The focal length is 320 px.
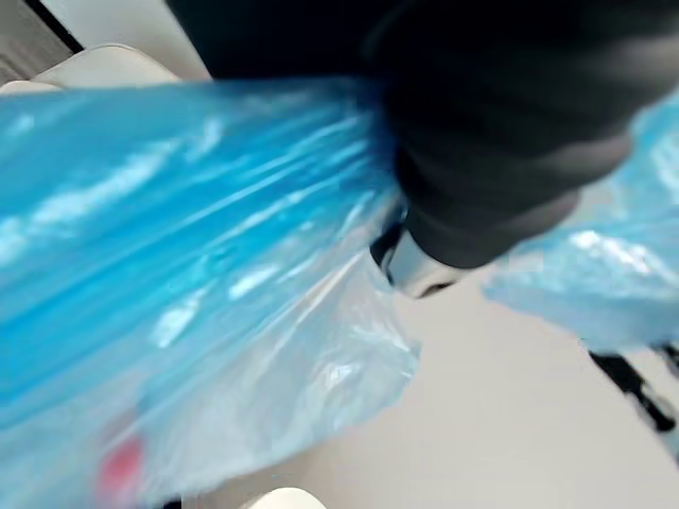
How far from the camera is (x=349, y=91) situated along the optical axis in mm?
136

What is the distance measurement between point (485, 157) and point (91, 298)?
176 mm

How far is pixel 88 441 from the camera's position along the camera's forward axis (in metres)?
0.191

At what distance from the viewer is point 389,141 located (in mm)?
149

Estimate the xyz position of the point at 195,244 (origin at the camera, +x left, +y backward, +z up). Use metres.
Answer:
(0.071, -0.150, 0.008)

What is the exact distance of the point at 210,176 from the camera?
0.137m

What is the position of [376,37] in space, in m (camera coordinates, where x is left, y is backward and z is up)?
(-0.009, -0.111, 0.077)

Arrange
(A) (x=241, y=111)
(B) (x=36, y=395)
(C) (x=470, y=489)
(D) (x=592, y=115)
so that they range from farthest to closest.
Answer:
(C) (x=470, y=489)
(B) (x=36, y=395)
(A) (x=241, y=111)
(D) (x=592, y=115)

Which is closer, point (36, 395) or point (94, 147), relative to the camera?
point (94, 147)

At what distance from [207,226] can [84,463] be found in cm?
18.2

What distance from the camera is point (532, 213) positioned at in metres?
0.142

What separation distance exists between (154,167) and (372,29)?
98mm

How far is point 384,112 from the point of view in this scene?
13.5 centimetres

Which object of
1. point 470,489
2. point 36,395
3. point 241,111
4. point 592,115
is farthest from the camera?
point 470,489

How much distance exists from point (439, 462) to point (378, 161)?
0.804 metres

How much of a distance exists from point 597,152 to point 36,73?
1.510 m

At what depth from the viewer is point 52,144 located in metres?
0.122

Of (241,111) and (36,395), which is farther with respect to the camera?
(36,395)

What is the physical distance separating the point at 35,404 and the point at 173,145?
0.505 feet

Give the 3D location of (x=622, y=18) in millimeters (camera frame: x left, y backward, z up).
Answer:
(-71, -84, 64)

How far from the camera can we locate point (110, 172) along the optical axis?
12.9 centimetres

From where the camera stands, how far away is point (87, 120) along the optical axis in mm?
123
